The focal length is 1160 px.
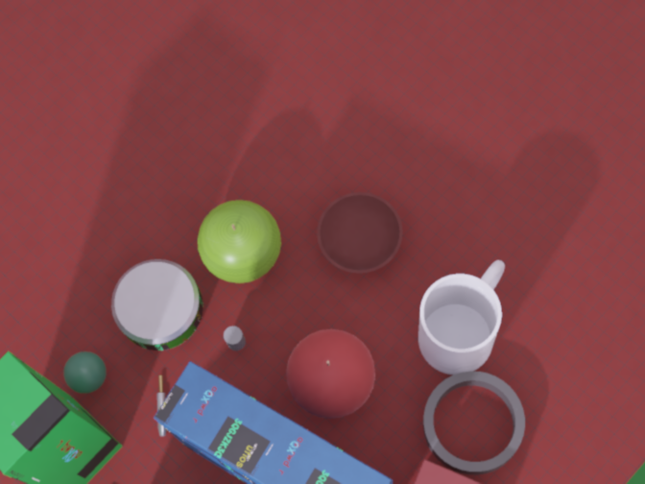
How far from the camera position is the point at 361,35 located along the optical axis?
48.65 inches

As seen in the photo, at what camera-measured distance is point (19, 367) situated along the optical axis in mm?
937

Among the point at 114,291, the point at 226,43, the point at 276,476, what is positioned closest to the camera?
the point at 276,476

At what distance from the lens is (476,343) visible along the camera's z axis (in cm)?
111.7

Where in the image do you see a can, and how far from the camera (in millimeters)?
[157, 304], 1117 millimeters

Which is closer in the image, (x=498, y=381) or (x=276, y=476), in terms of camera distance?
(x=276, y=476)

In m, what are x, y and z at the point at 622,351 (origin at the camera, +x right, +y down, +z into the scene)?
(0.288, 0.105, 1.110)

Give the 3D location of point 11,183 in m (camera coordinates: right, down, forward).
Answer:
(-0.322, -0.060, 1.205)

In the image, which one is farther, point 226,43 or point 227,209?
point 226,43

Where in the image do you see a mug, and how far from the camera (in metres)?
[460, 321], 1.125 metres

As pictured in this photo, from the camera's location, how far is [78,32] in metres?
1.257

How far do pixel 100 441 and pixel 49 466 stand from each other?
7.1 centimetres

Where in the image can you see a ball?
(84, 372)

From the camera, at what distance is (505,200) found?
1.167 metres

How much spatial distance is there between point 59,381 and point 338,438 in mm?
277

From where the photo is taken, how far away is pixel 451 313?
1.128 meters

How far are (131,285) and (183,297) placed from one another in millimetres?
52

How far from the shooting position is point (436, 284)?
1044 millimetres

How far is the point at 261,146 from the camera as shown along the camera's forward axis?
1.201 meters

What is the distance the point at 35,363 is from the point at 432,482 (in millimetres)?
405
